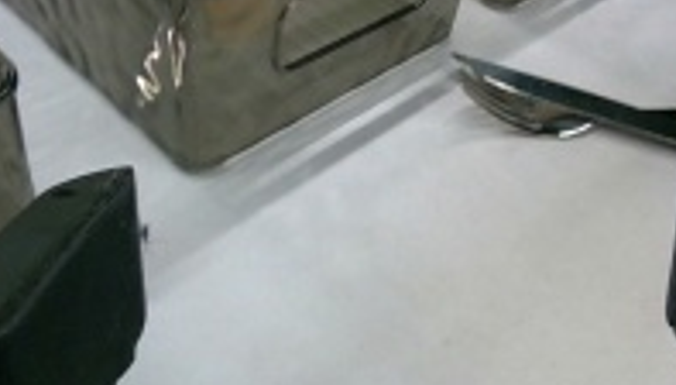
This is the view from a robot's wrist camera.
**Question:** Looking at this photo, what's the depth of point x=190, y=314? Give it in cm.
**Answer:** 22.7 cm

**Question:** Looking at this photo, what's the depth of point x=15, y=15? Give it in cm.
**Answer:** 31.3 cm

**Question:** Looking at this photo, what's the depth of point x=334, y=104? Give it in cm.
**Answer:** 29.9 cm

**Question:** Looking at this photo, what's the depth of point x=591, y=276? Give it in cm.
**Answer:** 25.6 cm

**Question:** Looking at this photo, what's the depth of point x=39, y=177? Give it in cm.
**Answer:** 25.6 cm

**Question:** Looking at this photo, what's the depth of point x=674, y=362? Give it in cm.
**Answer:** 23.6 cm

